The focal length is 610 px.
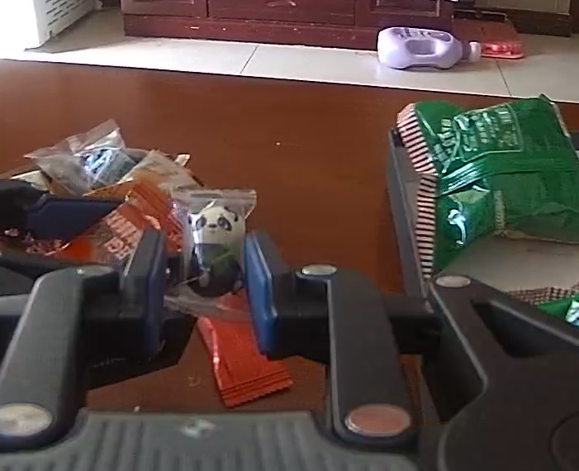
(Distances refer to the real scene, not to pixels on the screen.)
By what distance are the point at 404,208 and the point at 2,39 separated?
2.051 metres

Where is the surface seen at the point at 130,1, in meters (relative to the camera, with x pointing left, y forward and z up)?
(0.570, 2.038, 0.836)

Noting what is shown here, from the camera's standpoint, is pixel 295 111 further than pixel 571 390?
Yes

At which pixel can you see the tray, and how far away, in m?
[405, 214], 0.356 m

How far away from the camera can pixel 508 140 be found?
0.339 m

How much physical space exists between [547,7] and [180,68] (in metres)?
1.472

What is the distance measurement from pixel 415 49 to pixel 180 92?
1380 millimetres

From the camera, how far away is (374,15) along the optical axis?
1.928 meters

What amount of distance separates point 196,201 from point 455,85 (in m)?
1.747

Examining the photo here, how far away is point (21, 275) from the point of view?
0.501 ft

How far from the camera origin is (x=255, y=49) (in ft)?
6.568

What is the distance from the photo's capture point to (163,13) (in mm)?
2049

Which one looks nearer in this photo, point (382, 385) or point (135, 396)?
point (382, 385)

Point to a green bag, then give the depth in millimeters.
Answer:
(496, 173), 334 millimeters

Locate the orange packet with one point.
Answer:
(121, 235)

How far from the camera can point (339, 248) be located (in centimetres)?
38.8

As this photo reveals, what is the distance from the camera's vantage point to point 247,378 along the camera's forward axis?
0.292 metres

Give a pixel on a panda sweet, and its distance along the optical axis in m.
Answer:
[217, 226], 0.142 m

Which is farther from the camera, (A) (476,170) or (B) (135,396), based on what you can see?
(A) (476,170)

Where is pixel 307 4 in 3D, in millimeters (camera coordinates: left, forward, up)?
(-71, 1943, 762)

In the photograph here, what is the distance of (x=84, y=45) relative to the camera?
2.043 meters
